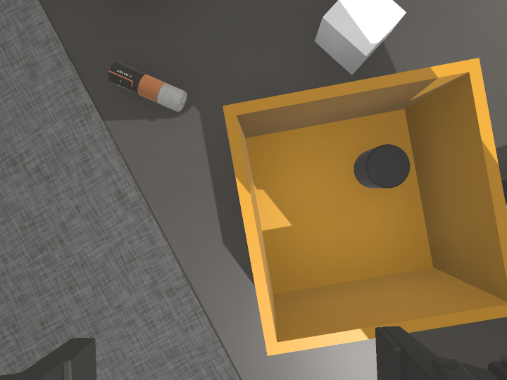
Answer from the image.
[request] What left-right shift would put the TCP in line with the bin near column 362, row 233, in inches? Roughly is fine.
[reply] 3 inches to the right.
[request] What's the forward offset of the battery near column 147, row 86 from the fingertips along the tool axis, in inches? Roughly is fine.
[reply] About 4 inches.
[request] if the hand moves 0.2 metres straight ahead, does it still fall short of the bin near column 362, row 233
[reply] No.
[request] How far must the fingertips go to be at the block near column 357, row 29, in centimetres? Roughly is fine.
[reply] About 18 centimetres.
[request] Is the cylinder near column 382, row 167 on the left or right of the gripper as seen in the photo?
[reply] Right.
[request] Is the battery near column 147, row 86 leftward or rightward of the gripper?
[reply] Left.
